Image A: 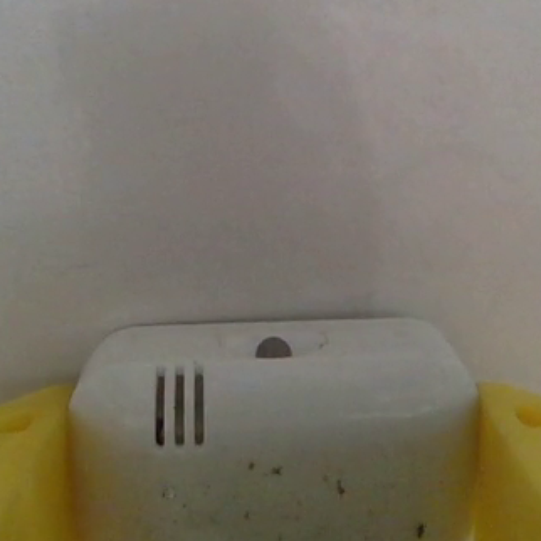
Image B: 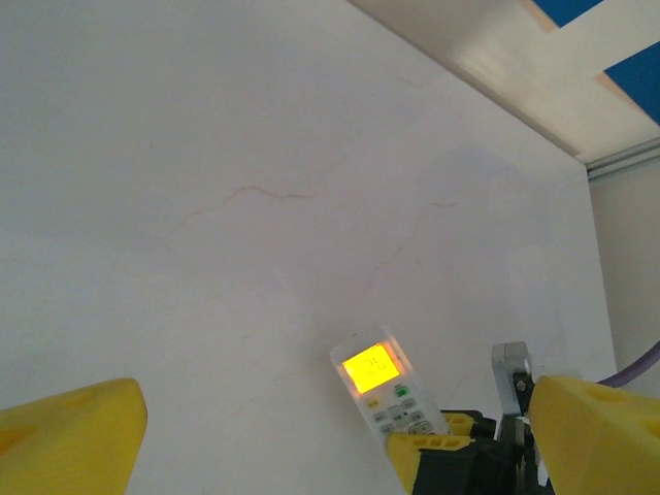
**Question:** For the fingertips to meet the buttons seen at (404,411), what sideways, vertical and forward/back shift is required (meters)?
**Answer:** Right: 0.054 meters, then down: 0.174 meters, then forward: 0.155 meters

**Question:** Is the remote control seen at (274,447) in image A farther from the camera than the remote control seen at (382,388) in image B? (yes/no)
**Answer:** No

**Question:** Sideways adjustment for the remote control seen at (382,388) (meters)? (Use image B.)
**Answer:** Right: 0.037 meters

